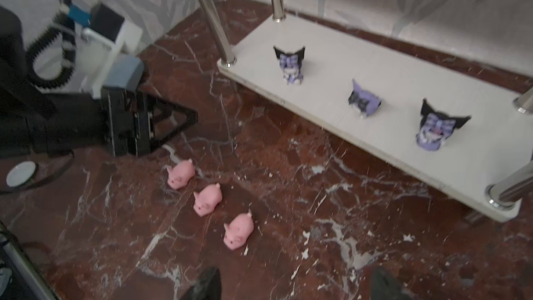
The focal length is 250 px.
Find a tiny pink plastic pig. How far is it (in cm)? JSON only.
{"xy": [182, 172], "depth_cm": 40.4}
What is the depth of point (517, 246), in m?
0.323
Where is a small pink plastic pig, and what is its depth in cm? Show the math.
Position in the image: (241, 227)
Endpoints: (224, 240), (253, 222)
Span in pixels = sqrt((253 - 224)**2 + (240 - 222)**2) = 34 px
Actual span ~ 4.5 cm
Distance = focal length * actual span / span in pixels = 250 * 4.5 / 34 = 33.1 cm
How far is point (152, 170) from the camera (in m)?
0.439
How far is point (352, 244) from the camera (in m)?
0.343
